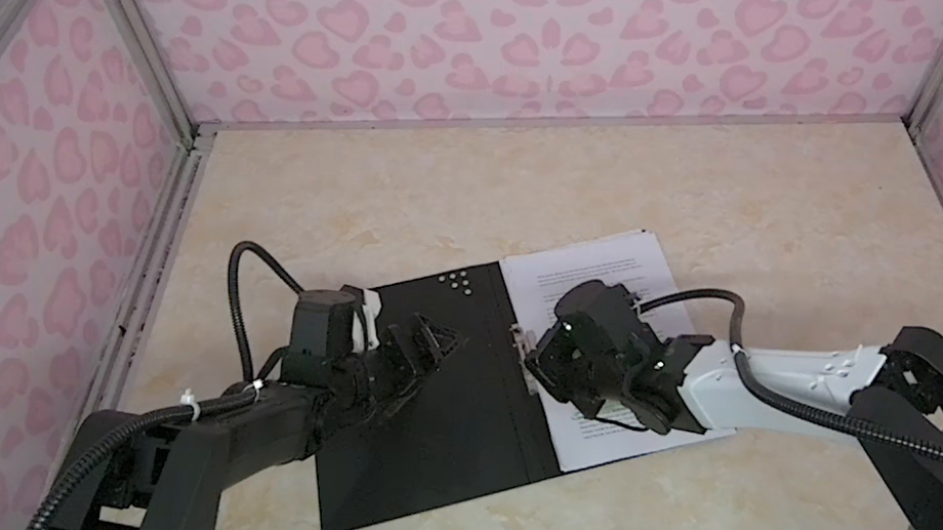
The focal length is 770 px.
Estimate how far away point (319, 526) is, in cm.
84.4
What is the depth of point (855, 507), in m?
0.853
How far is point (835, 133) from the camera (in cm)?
122.7
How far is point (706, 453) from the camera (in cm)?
89.5
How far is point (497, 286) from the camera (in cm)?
104.0
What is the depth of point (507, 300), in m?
1.024
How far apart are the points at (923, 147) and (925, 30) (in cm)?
21.9
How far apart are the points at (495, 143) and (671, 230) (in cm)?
30.8
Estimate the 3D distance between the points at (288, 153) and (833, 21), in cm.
85.2
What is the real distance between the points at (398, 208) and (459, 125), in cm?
19.4
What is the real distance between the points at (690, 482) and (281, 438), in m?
0.478
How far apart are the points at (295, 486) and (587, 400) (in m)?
0.348
